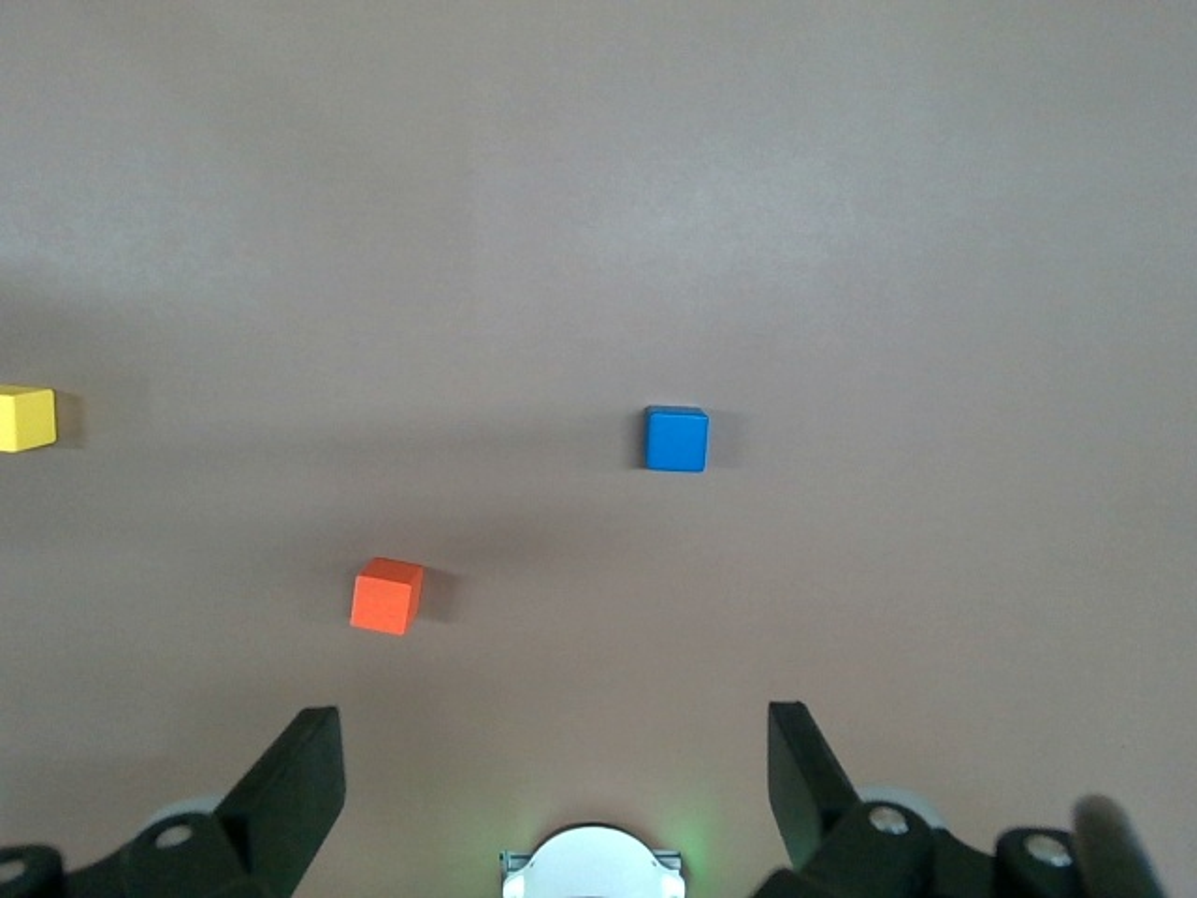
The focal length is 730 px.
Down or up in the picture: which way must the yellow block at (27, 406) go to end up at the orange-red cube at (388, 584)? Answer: down
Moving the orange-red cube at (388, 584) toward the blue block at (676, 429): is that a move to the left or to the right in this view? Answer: right
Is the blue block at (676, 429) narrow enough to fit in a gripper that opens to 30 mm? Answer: no
